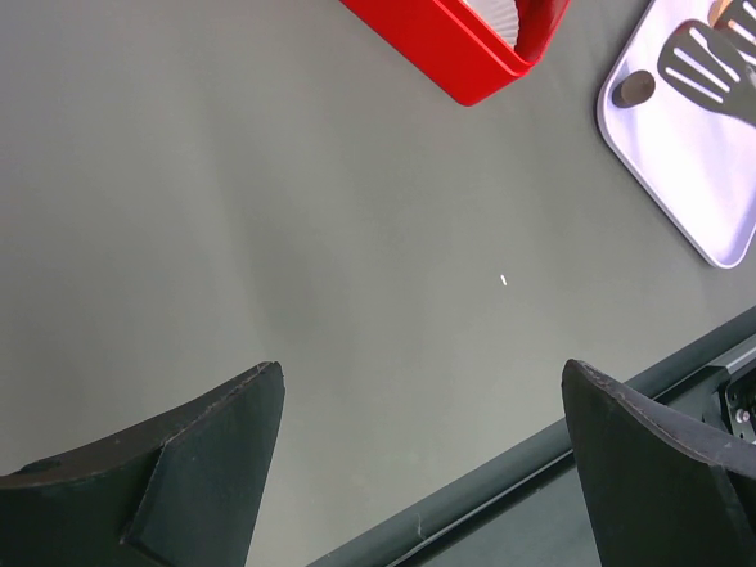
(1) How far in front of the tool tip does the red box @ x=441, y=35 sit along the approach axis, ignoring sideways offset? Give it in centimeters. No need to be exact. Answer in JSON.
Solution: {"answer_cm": 22}
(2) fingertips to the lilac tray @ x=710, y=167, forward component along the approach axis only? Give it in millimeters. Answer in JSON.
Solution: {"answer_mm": 319}
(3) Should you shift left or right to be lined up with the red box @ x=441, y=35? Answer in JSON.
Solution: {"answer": "right"}
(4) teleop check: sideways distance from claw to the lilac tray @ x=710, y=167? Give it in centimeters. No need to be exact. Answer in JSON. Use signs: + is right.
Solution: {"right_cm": 27}
